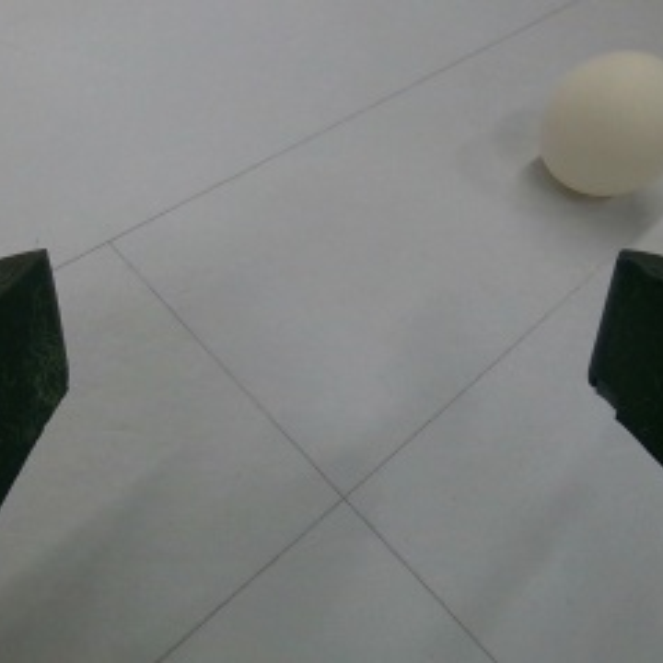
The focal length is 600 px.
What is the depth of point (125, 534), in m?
0.118
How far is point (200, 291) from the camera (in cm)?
15.4
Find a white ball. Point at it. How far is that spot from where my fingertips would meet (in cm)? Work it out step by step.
Where the fingertips would meet: pixel (316, 305), depth ~ 10.8 cm
White ball: pixel (620, 114), depth ~ 16.0 cm
Ahead = object depth - fingertip depth = 16.0 - 10.8 = 5.2 cm
Right of the fingertips ~ 8.4 cm
Down from the fingertips ~ -5.4 cm
Total distance = sqrt(ahead**2 + right**2 + down**2) = sqrt(5.2**2 + 8.4**2 + (-5.4)**2) = 11.3 cm
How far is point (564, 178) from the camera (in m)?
0.176
